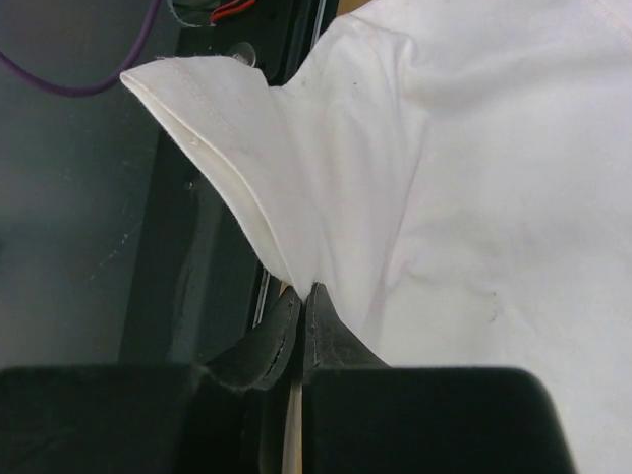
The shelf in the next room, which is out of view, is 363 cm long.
Work out how far pixel x=225, y=78 is from the cream t-shirt near x=482, y=197.
Roughly 6.2in.

What's the camera's distance to the cream t-shirt near x=482, y=197?
Roughly 9.1in.

Could you check which is nearer to the camera, pixel x=540, y=264 or pixel x=157, y=229?
Pixel x=540, y=264.

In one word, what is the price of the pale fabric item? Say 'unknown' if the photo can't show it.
Unknown

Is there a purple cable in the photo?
Yes, there is a purple cable.

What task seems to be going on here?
Handling or folding a garment

How far into the scene is pixel x=568, y=327, counting from the camera?
Roughly 8.1in.

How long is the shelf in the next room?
The shelf in the next room is 363 cm long.

